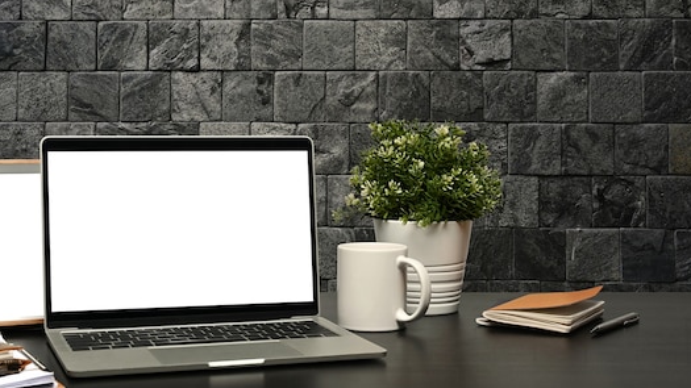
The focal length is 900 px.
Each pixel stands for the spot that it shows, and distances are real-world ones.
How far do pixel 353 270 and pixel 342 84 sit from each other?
1647 mm

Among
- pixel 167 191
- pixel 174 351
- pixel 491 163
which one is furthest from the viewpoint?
pixel 491 163

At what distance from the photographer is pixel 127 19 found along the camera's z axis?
279 cm

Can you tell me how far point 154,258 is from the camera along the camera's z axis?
1149 millimetres

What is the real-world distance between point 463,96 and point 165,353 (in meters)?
1.91

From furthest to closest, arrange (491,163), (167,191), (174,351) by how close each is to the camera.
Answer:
(491,163) → (167,191) → (174,351)

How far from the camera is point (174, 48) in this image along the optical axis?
2774 mm

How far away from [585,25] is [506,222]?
652mm

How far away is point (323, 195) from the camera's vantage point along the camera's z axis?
2742mm

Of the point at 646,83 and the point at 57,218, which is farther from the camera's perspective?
the point at 646,83

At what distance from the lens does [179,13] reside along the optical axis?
2781 millimetres

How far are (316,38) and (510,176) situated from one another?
0.73 metres

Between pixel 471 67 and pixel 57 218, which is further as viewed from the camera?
pixel 471 67

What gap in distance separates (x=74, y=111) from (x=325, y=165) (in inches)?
31.2

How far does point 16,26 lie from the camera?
2.79 metres

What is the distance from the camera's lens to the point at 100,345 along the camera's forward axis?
103cm

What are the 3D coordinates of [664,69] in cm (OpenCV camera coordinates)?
(98, -38, 274)

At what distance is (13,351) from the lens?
0.95m

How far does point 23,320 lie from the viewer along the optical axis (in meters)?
1.16

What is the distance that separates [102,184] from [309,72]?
5.47 ft

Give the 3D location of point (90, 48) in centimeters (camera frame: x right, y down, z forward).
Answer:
(-79, -45, 278)

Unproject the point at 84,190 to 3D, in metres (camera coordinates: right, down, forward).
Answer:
(-0.33, 0.00, 1.14)

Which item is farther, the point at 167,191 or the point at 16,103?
the point at 16,103
